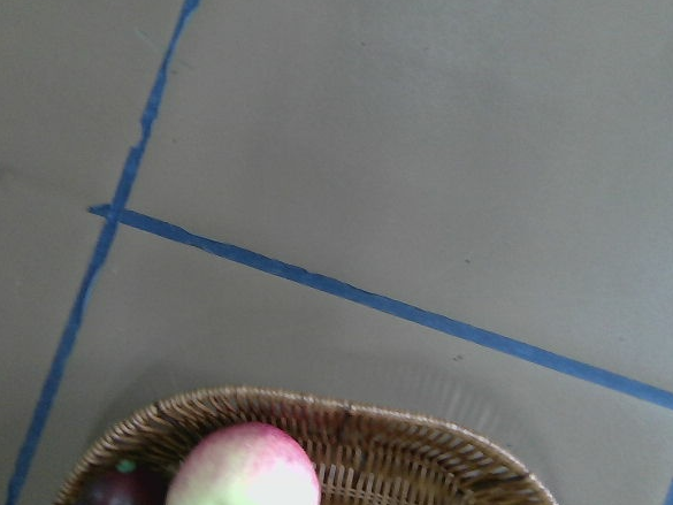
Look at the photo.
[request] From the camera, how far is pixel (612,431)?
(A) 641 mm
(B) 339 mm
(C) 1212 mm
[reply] B
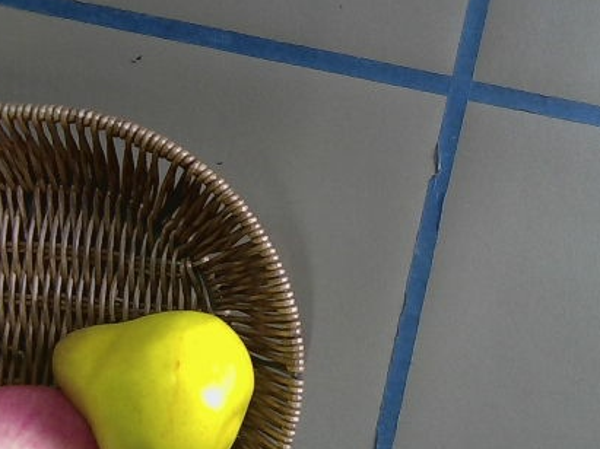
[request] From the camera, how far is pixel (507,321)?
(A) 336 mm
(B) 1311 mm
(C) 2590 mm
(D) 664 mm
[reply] A
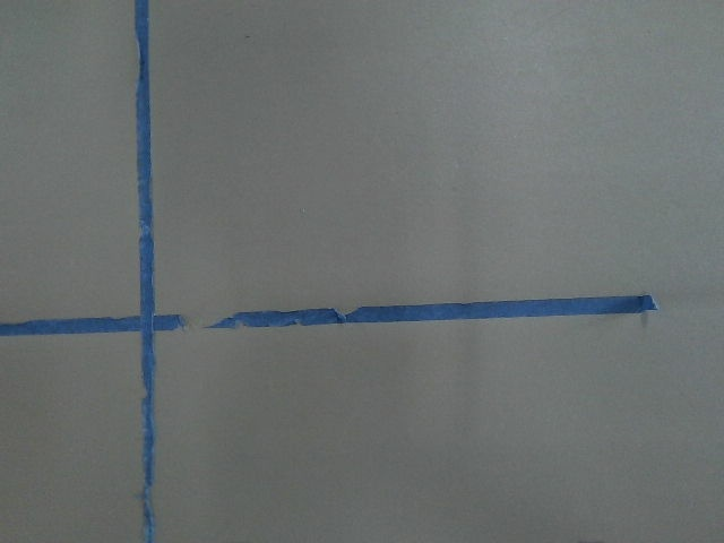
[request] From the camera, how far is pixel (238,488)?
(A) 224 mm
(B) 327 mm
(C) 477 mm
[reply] B
